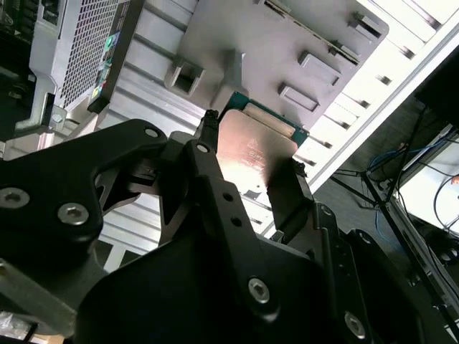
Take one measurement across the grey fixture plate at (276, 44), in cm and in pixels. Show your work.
Physical size ~ 22.5 cm
Edge pixels: (185, 34), (356, 70)
Size in the image = sqrt((356 - 185)**2 + (70 - 34)**2) = 175 px
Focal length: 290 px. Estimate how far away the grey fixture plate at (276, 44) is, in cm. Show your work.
Depth = focal length * physical size / size in the image = 290 * 22.5 / 175 = 37.3 cm
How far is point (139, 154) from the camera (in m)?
0.10
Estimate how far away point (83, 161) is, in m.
0.08
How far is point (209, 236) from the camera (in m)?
0.08
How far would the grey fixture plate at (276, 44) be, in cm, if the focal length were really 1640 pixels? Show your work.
Depth = focal length * physical size / size in the image = 1640 * 22.5 / 175 = 210.9 cm
